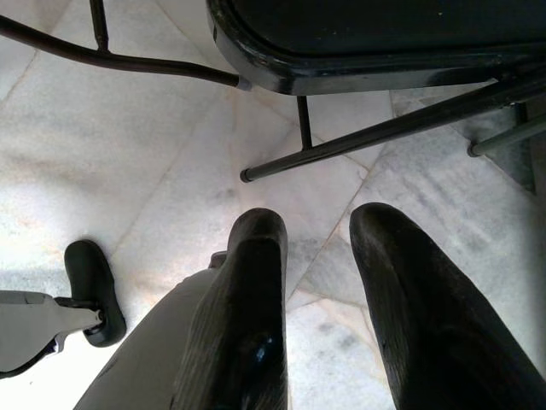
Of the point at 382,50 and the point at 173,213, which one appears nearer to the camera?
the point at 382,50

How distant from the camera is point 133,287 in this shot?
2.027ft

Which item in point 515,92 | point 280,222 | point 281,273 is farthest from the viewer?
point 515,92

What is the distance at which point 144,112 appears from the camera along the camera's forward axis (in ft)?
2.061

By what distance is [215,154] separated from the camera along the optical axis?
0.630 m

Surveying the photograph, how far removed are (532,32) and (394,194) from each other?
17.95 inches

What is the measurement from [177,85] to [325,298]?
48.6 cm

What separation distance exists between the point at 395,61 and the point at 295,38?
0.068m

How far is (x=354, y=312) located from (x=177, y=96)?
20.69 inches

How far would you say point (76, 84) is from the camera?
0.625 metres

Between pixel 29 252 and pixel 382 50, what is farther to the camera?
pixel 29 252

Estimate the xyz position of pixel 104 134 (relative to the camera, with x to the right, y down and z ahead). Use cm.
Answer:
(-30.8, -11.9, 62.4)

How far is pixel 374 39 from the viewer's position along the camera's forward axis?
0.221m

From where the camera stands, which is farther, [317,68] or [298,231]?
[298,231]

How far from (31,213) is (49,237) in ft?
0.180

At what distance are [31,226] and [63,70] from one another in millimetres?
292

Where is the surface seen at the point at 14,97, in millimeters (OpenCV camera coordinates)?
(-471, -186, 623)

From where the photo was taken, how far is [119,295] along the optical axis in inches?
24.29

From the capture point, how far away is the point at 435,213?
676mm

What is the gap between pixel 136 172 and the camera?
0.625 m

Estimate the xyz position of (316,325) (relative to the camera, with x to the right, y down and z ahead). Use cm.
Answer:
(8.5, 23.9, 64.5)

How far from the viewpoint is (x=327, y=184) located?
652mm

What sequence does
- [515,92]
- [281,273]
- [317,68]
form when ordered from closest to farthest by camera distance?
[281,273], [317,68], [515,92]
